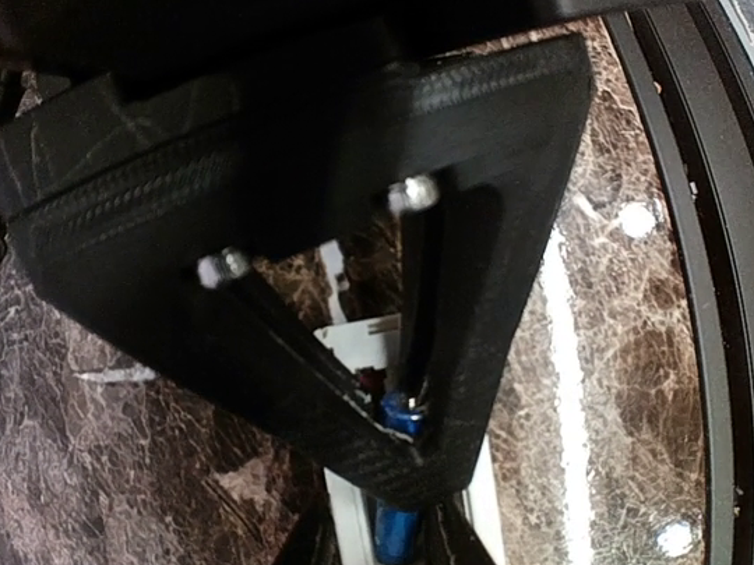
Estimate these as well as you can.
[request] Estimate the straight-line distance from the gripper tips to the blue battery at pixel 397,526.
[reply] Approximately 6 mm.
